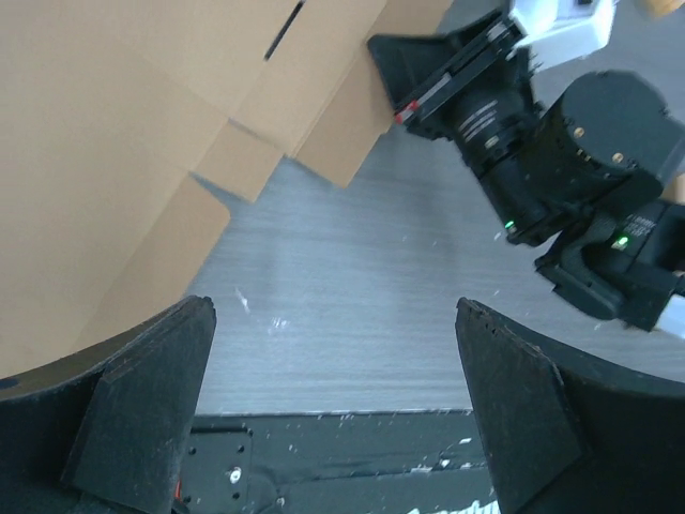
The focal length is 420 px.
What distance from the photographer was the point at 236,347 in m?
0.37

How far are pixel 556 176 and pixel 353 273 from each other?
20.7 centimetres

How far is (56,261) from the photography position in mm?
321

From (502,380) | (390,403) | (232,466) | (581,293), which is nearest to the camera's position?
(502,380)

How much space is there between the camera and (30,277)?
1.037 feet

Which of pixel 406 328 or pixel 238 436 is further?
pixel 406 328

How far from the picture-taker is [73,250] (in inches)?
12.80

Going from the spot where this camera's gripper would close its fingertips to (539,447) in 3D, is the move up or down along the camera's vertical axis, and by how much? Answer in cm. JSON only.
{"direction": "down", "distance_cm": 2.2}

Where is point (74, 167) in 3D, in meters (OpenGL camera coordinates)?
(-0.210, 0.072, -0.325)

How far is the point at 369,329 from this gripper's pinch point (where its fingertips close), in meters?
0.27

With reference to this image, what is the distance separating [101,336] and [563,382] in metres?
0.35

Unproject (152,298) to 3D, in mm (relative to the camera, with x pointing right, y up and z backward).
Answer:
(-157, -32, -345)

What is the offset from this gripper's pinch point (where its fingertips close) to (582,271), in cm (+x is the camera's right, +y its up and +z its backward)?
(15.6, 1.0, -11.7)

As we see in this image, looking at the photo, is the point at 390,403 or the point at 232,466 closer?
the point at 232,466

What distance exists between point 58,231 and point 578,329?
54.1cm

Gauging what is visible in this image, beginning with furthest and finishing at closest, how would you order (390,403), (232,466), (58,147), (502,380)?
(390,403) → (232,466) → (58,147) → (502,380)

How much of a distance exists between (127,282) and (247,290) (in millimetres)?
96

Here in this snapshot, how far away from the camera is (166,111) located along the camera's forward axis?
346mm

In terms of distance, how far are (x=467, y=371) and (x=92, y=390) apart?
0.11 m

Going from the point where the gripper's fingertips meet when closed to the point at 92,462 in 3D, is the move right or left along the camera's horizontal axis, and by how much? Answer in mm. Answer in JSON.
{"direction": "left", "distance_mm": 43}

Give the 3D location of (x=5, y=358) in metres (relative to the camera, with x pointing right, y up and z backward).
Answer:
(-0.253, -0.074, -0.311)

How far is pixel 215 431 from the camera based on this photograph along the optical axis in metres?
0.36

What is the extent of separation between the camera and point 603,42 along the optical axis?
271mm

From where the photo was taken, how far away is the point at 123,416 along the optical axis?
87 mm

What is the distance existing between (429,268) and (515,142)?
176mm

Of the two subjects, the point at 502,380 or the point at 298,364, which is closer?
the point at 502,380

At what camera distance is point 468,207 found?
44.4 cm
